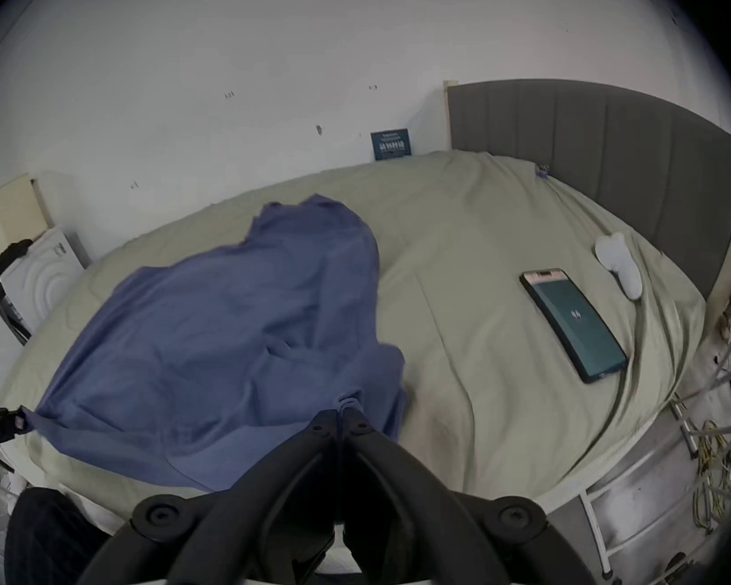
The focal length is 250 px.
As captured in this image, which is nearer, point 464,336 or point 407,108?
point 464,336

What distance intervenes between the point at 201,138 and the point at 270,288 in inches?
42.37

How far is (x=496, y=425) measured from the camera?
6.64 inches

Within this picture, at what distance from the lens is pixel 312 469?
65mm

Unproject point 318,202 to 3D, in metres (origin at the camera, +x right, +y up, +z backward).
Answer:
(-0.088, 0.175, -0.470)

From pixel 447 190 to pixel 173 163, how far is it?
1.201m

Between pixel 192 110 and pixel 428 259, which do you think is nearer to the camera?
pixel 428 259

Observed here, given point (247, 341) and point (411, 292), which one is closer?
point (247, 341)

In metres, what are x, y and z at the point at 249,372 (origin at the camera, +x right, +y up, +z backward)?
(-0.115, -0.080, -0.227)

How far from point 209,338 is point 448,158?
897 mm

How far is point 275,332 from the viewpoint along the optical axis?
0.262 meters

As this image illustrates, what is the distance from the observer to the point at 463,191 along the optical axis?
0.516m

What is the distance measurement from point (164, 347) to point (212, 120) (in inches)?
43.25

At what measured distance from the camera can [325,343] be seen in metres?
0.241

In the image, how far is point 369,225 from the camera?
0.454 meters

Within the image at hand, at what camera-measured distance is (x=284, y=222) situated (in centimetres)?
44.6

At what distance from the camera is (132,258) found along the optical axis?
646 millimetres
